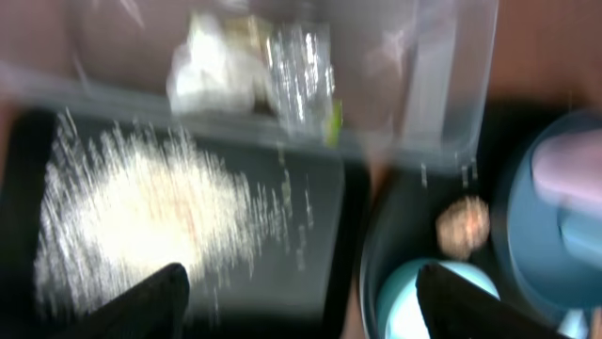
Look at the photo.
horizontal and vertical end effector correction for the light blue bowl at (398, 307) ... right 9.0 centimetres, down 17.0 centimetres
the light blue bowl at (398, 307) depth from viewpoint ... 28.7 centimetres
